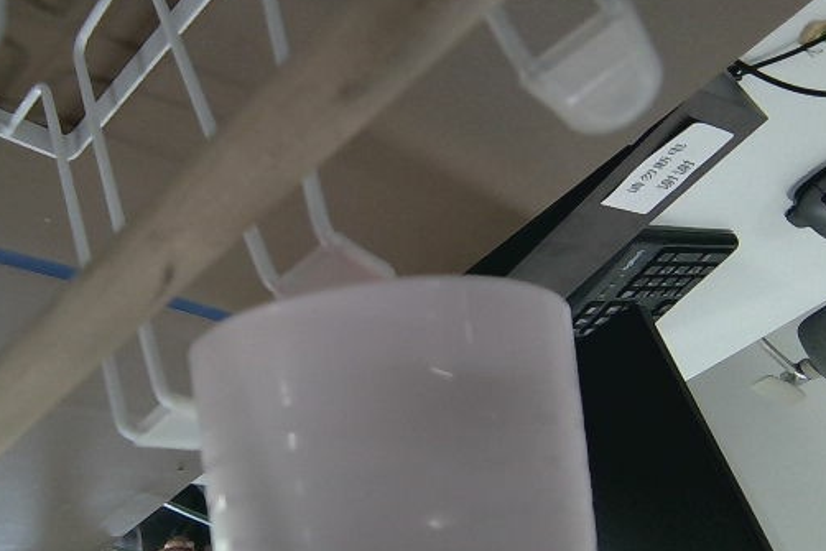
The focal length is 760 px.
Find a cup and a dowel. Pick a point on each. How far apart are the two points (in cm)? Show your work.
Cup: pixel (397, 479), depth ≈ 11.1 cm
Dowel: pixel (264, 199), depth ≈ 10.6 cm
Offset across the image ≈ 4.5 cm
Depth offset = 11.1 - 10.6 = 0.5 cm
Total distance = sqrt(offset across the image^2 + depth offset^2) = sqrt(4.5^2 + 0.5^2) = 4.5 cm
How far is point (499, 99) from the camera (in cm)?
35.7
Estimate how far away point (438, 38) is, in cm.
9.2
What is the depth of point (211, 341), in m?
0.131
